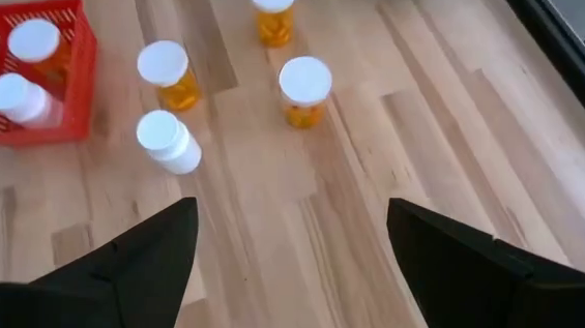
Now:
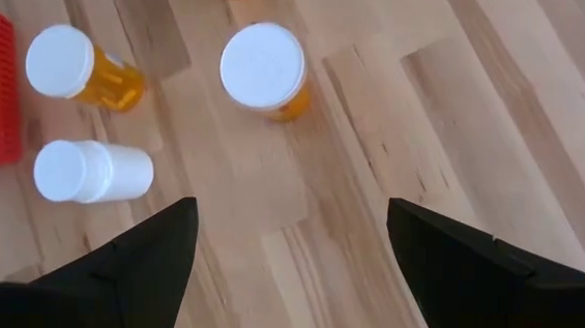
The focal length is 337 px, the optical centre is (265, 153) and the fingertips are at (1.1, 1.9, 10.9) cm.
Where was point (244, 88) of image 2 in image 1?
[295, 90]
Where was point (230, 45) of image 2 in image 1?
[286, 65]
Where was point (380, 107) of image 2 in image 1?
[367, 125]
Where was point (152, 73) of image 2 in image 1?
[207, 89]
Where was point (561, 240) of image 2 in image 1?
[478, 216]
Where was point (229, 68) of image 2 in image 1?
[286, 79]
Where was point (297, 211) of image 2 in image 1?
[309, 188]
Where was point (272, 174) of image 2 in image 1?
[292, 162]
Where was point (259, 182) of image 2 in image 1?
[282, 168]
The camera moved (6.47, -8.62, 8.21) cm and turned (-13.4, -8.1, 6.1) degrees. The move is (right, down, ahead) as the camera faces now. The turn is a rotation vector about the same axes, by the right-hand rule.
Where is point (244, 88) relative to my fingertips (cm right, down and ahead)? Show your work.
In image 1: (295, 90)
Lens distortion: small
Corrected for the turn = (295, 90) rotated by (13.4, 8.1, -6.1) degrees = (336, -5)
Shift in y = -5 - 88 = -93 px
Pixels from centre = -5 - 153 = -158 px
Depth = (focal length · move down - pixels from centre · move ahead) / shift = (337 · (-8.62) - (-158) · 8.21) / (-93) = (-2904.94 - (-1297.18)) / (-93) = -1607.76 / (-93) = 17.3 cm
Right of the camera = (x - centre x) · depth / focal length = (244 - 265) · 17.3 / 337 = -1.1 cm
Down from the camera = (y - centre y) · depth / focal length = (88 - 153) · 17.3 / 337 = -3.3 cm
From the fingertips = (right, down, depth) - fingertips = (-1.1, -3.3, 17.3) - (1.1, 1.9, 10.9) = (-2.2, -5.2, 6.4) cm
Between the fingers? no
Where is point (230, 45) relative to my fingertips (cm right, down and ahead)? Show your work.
In image 1: (286, 65)
Lens distortion: small
Corrected for the turn = (286, 65) rotated by (13.4, 8.1, -6.1) degrees = (324, -34)
Shift in x = 324 - 230 = 94 px
Pixels from centre = 324 - 265 = 59 px
Depth = (focal length · move right - pixels from centre · move ahead) / shift = (337 · 6.47 - 59 · 8.21) / 94 = (2180.39 - 484.39) / 94 = 1696 / 94 = 18.0 cm
Right of the camera = (x - centre x) · depth / focal length = (230 - 265) · 18.0 / 337 = -1.9 cm
Down from the camera = (y - centre y) · depth / focal length = (45 - 153) · 18.0 / 337 = -5.8 cm
From the fingertips = (right, down, depth) - fingertips = (-1.9, -5.8, 18.0) - (1.1, 1.9, 10.9) = (-3.0, -7.7, 7.1) cm
Between the fingers? no
